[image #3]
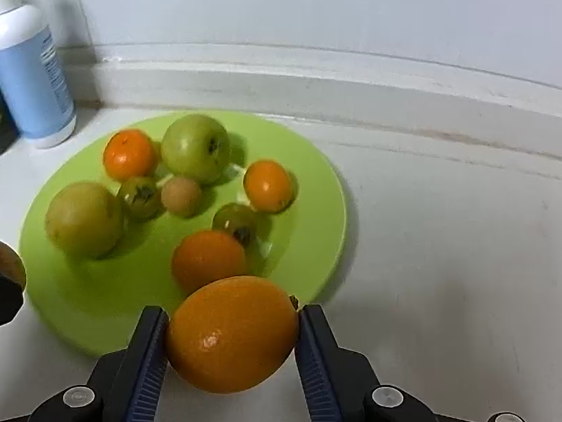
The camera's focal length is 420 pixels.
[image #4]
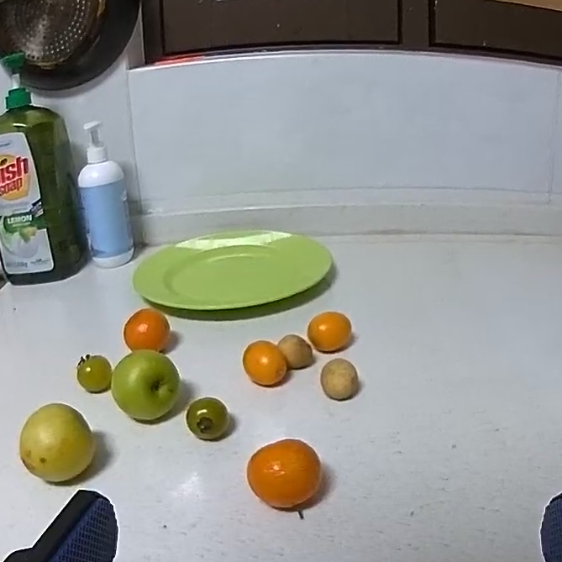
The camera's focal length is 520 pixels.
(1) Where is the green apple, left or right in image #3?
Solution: left
